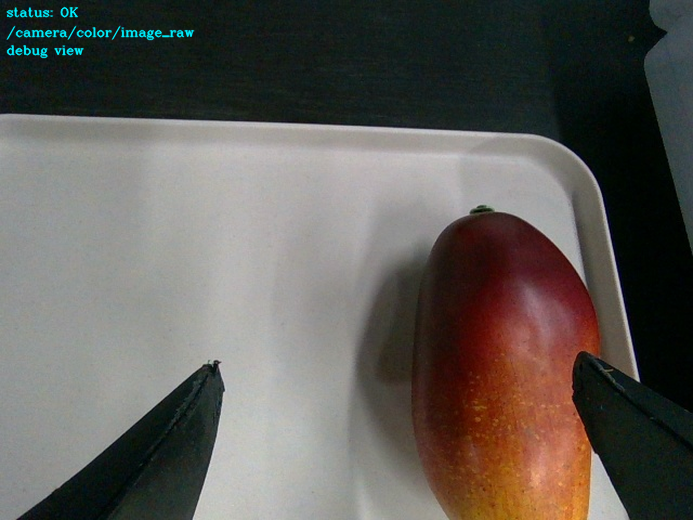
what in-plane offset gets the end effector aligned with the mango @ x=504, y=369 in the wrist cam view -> It needs 3.5 cm to the right and 2.1 cm down.
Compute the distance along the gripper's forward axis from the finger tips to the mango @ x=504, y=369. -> 2.0 cm more.
